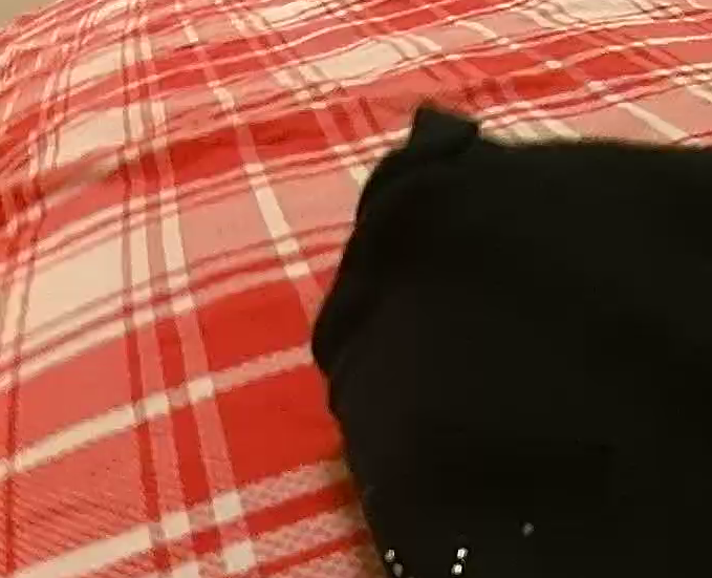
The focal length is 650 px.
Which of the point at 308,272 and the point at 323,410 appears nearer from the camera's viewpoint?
the point at 323,410

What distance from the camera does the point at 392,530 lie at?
106 mm

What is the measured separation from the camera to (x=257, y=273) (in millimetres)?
212

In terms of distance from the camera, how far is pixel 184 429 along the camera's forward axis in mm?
166

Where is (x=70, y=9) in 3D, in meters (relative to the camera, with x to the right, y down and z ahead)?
(-0.463, -0.445, 0.868)

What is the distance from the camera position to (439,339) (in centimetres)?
11.6

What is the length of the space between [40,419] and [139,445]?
0.148 feet

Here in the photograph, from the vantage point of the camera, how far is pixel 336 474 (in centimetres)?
14.6

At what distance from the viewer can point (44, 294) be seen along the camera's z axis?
9.28 inches

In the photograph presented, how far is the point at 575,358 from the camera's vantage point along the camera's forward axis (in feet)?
0.34

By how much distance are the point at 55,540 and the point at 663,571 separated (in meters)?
0.14

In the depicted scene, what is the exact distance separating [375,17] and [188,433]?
360 mm

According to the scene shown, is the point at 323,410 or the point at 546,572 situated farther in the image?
the point at 323,410

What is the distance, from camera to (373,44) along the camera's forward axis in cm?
38.5

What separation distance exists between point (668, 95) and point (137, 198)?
244 millimetres

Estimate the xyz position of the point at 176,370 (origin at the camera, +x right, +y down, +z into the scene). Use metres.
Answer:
(-0.054, 0.022, 0.184)

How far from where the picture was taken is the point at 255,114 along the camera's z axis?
0.32 metres

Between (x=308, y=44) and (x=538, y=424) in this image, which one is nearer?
(x=538, y=424)

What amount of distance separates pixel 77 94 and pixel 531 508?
45.6 cm

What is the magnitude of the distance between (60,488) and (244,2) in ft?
1.65

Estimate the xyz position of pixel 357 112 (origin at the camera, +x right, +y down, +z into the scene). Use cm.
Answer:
(-0.2, -8.5, 30.2)

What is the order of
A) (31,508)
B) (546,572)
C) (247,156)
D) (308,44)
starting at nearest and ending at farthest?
(546,572) < (31,508) < (247,156) < (308,44)

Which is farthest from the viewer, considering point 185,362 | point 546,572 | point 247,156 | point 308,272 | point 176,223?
point 247,156
